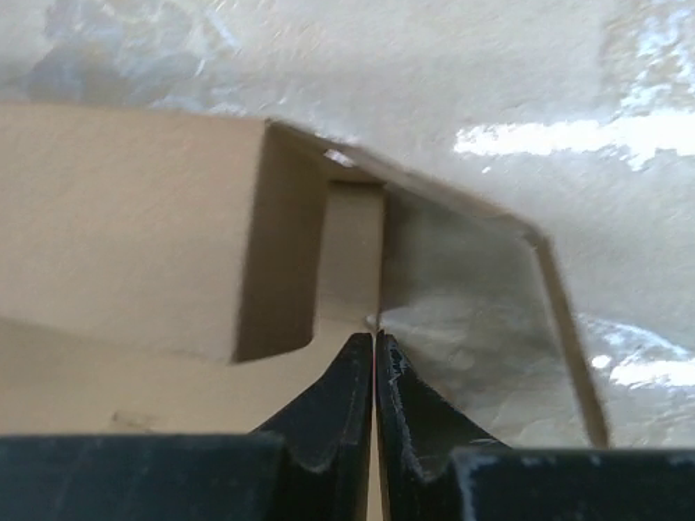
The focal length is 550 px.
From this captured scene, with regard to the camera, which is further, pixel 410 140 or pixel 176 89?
pixel 176 89

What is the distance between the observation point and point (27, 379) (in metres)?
0.245

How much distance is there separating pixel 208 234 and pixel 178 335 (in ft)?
0.067

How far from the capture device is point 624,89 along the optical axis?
0.170 m

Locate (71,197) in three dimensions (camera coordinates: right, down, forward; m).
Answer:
(-0.058, -0.013, 0.117)

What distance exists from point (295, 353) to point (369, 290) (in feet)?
0.125

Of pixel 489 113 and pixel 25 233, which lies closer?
pixel 25 233

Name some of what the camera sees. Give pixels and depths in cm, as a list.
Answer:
- box [87,216]: 11.6 cm

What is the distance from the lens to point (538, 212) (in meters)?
0.180

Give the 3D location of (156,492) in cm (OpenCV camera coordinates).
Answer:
(-1.1, 1.4, 3.2)

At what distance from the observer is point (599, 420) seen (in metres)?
0.180

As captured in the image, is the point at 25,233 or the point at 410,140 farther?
the point at 410,140

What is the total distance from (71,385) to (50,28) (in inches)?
5.84

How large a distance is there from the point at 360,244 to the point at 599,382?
94 millimetres

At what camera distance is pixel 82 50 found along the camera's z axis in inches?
8.94

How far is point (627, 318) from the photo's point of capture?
17.5cm

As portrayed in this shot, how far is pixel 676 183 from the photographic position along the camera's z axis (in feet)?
0.549

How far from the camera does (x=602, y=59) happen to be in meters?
0.171
